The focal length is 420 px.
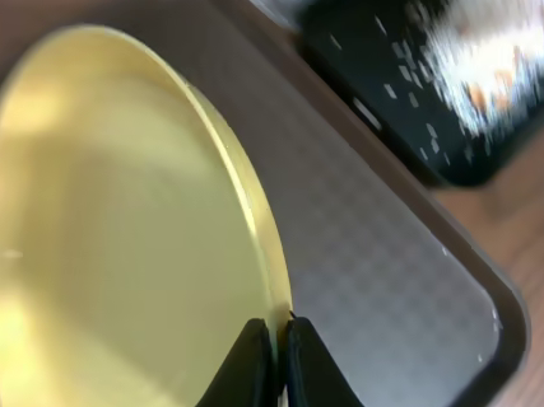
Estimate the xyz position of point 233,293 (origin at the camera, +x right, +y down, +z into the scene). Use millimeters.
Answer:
(-13, 30, 139)

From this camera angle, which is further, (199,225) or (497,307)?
(497,307)

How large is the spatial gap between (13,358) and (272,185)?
7.40 inches

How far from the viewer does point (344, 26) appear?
13.25 inches

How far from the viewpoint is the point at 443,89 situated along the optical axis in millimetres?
334

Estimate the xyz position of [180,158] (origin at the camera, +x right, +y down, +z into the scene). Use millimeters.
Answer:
(-32, -16, 144)

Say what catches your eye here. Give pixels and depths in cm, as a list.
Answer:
- round yellow-green plate (116, 220): 16.7 cm
- brown serving tray (370, 257): 30.6 cm

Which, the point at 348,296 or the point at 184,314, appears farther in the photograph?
the point at 348,296

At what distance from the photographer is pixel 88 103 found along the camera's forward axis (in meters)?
0.166

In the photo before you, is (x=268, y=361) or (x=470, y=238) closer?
(x=268, y=361)

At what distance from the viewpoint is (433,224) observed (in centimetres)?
31.3

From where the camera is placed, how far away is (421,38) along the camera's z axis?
34.1cm

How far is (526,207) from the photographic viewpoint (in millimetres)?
327

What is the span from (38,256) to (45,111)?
0.066 m

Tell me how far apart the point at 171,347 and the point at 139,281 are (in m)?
0.028

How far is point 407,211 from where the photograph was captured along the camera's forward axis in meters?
0.314

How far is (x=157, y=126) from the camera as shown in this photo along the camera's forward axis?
0.148 metres

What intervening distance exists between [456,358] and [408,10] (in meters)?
0.279
